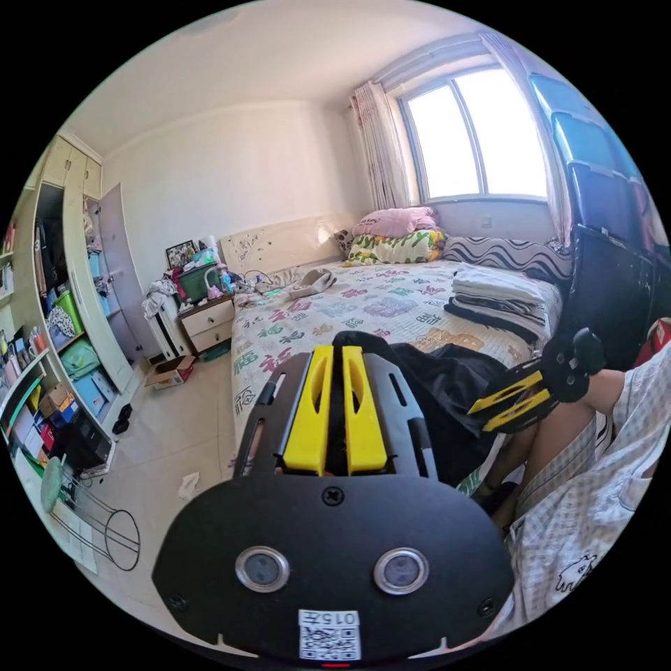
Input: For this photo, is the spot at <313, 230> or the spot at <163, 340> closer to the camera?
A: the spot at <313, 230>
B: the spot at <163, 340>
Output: B
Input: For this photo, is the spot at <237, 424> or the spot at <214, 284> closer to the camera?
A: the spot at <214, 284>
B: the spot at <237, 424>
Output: B
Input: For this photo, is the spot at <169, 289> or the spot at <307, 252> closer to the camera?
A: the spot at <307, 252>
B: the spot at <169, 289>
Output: B
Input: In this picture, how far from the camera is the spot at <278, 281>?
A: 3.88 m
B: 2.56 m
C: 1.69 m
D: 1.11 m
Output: C
